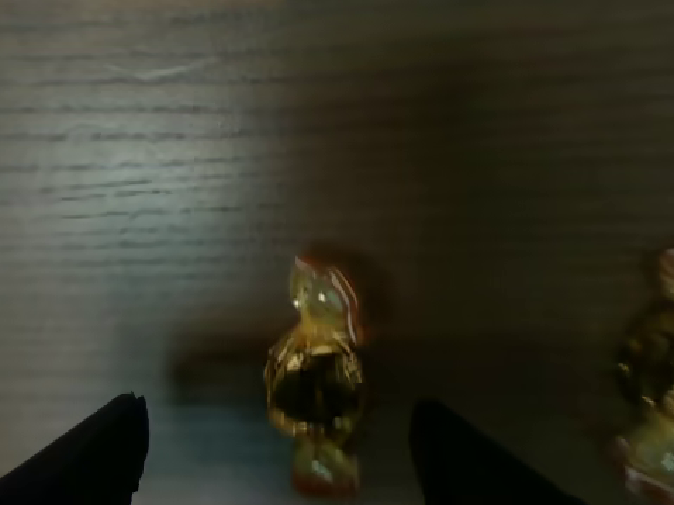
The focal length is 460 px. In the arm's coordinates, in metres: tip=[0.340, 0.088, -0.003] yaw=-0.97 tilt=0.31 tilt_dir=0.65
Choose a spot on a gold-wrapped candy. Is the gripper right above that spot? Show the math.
Gold-wrapped candy: pixel (317, 373)
Going straight down, the gripper lands at: (286, 399)
Error right in the picture ~ 0.007 m
Error up in the picture ~ 0.006 m
Picture right, in the arm's axes = (cos(yaw), sin(yaw)) = (cos(-0.97), sin(-0.97)) = (0.565, -0.825)
Picture up, in the arm's axes = (-sin(yaw), cos(yaw)) = (0.825, 0.565)
Move = error right * picture right + error up * picture up = 0.007 * (0.565, -0.825) + 0.006 * (0.825, 0.565) = (0.009, -0.002) m
Goal = tip + move = (0.340, 0.088) + (0.009, -0.002) = (0.349, 0.086) m
Distance to move = sqrt(0.009**2 + (-0.002)**2) = 0.009 m
Lined up (within 0.02 m)? 0.009 < 0.02, so yes
